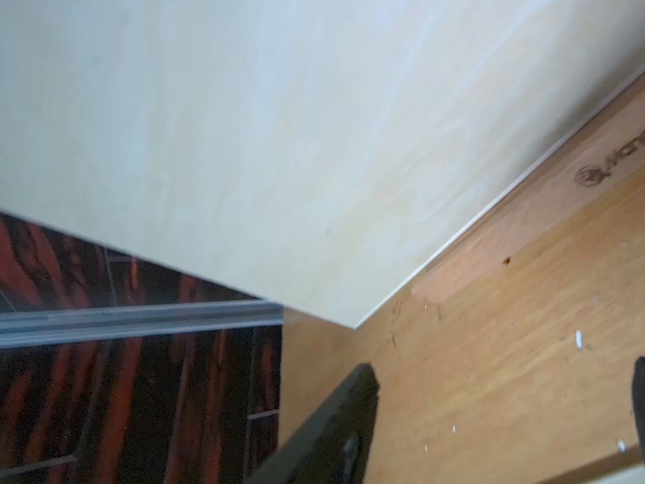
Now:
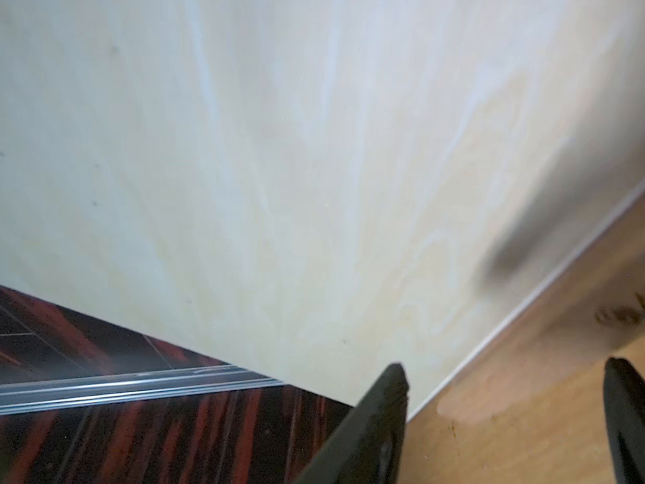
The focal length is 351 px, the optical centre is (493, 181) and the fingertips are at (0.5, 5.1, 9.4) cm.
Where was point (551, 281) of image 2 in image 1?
[539, 164]
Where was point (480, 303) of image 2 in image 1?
[474, 187]
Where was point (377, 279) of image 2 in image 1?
[393, 167]
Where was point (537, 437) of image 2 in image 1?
[485, 320]
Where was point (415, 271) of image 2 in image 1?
[432, 159]
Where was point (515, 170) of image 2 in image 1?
[536, 71]
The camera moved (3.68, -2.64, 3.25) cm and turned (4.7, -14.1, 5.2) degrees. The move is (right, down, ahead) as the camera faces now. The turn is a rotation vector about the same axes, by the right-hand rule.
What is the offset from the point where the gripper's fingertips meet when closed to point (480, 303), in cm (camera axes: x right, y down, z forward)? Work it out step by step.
In image 1: (474, 187)
Lens distortion: small, but non-square pixels can throw off triangulation
Estimated depth ≈ 13.1 cm
Right of the camera ≈ -0.5 cm
Down from the camera ≈ 4.2 cm
From the fingertips = (right, down, depth) - fingertips = (-0.5, 4.2, 13.1) - (0.5, 5.1, 9.4) = (-1.0, -0.9, 3.7) cm
Between the fingers? no
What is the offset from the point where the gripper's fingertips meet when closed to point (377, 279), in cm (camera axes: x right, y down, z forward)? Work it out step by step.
In image 1: (393, 167)
Lens distortion: small
Without the rotation = (393, 167) rotated by (-4.7, 14.1, -5.2) degrees = (482, 201)
Shift in x = 482 - 377 = 105 px
Pixels from centre = 482 - 493 = -11 px
Depth = (focal length · move right - pixels from centre · move ahead) / shift = (351 · 3.68 - (-11) · 3.25) / 105 = (1291.68 - (-35.75)) / 105 = 1327.43 / 105 = 12.6 cm
Right of the camera ≈ -4.2 cm
Down from the camera ≈ 3.3 cm
From the fingertips = (right, down, depth) - fingertips = (-4.2, 3.3, 12.6) - (0.5, 5.1, 9.4) = (-4.7, -1.8, 3.2) cm
Between the fingers? no
